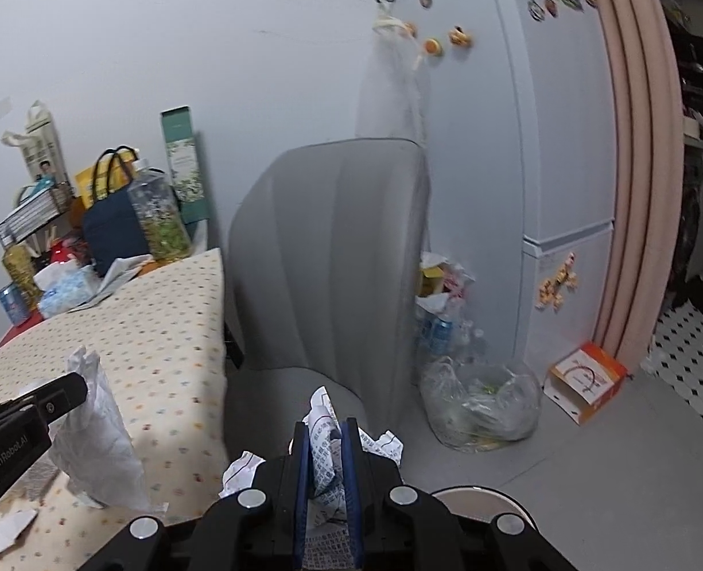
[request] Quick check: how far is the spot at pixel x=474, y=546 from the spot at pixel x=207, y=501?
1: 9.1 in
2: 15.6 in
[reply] 1
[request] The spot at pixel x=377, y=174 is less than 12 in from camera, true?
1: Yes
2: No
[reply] 2
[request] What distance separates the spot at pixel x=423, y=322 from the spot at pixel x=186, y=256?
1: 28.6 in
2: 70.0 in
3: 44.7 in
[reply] 1
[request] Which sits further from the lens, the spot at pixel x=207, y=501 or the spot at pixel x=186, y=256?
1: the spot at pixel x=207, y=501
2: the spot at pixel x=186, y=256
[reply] 2
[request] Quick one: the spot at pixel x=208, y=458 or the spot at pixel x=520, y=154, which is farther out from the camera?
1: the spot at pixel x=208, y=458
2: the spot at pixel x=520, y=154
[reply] 2
